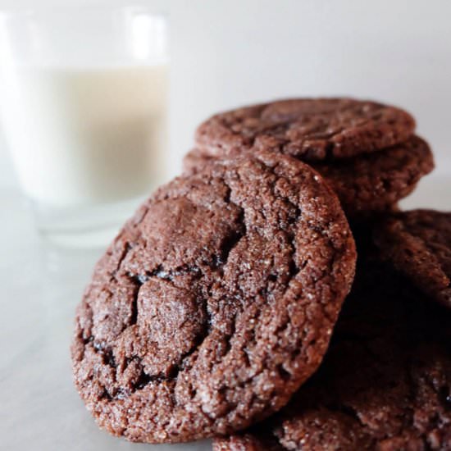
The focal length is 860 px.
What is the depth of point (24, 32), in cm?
27.4
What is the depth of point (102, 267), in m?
0.227
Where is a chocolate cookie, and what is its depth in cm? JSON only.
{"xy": [212, 302], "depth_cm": 20.0}
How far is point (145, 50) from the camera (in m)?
0.287
